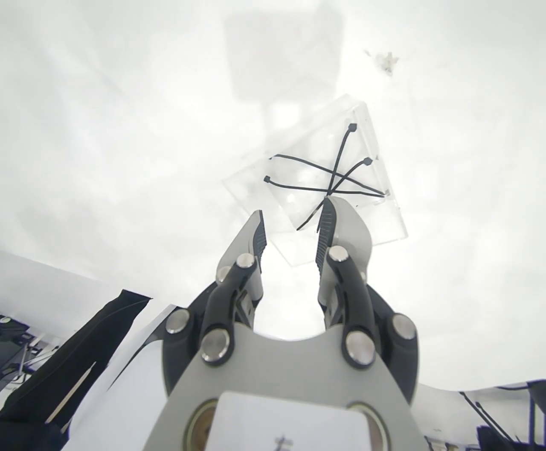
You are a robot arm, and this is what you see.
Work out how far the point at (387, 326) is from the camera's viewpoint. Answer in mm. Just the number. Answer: 66
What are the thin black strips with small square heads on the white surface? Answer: They look like black zip ties.
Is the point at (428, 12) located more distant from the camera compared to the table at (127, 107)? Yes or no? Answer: No
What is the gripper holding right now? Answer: Nothing, its jaws are open and empty.
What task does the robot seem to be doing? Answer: It seems to be reaching to pick up thin black strips from a clear container or sheet on a white surface.
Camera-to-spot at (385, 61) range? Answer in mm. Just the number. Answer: 108
